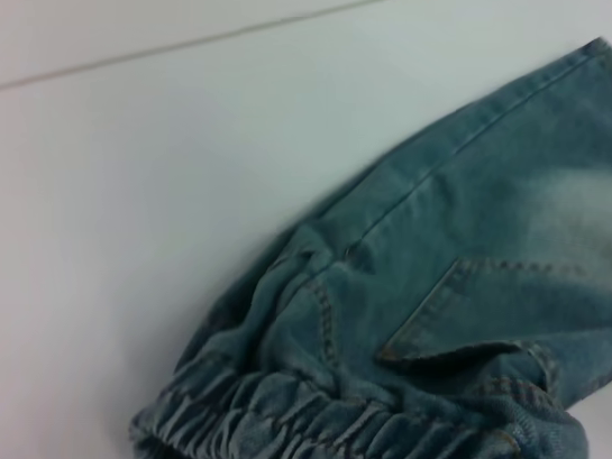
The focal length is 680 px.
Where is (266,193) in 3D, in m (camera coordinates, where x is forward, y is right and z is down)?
(0.378, -0.022, -0.020)

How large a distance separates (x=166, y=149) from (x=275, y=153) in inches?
2.48

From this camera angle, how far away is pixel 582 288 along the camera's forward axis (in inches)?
14.82

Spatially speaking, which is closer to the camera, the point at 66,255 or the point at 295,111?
the point at 66,255

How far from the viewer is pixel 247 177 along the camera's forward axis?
1.244ft

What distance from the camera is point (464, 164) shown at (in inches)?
16.53

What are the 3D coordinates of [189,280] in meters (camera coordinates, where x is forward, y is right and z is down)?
(0.334, -0.057, 0.025)

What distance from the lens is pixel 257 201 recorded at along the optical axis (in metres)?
0.373

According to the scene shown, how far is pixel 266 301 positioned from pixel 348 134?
0.152 meters

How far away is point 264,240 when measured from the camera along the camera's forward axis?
360 millimetres

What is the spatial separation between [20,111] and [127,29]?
91 millimetres

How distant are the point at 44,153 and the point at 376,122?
0.202 meters

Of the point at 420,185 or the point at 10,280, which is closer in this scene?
the point at 10,280

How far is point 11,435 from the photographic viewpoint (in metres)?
0.273

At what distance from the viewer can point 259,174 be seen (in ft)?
1.259

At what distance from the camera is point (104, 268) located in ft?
1.063

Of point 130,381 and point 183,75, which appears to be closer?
point 130,381
